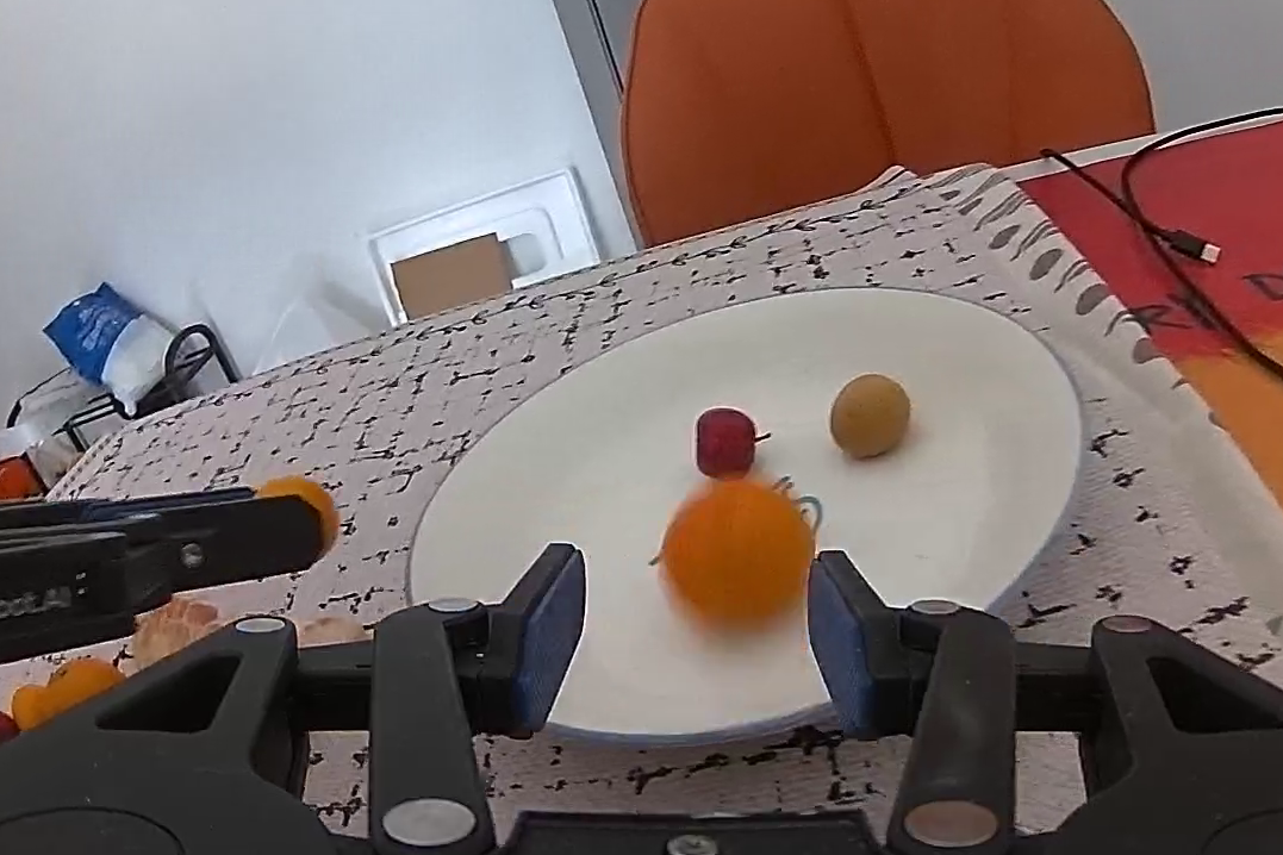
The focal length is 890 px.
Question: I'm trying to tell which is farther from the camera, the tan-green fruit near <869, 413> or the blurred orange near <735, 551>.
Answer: That's the tan-green fruit.

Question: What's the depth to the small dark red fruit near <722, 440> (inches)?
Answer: It's roughly 11.5 inches from the lens.

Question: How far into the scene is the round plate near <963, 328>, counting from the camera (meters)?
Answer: I'd estimate 0.287 meters.

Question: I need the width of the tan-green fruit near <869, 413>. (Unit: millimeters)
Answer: About 26 millimeters, judging by the image.

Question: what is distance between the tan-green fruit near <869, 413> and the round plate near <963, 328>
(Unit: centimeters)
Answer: It comes to 4.5 centimeters.

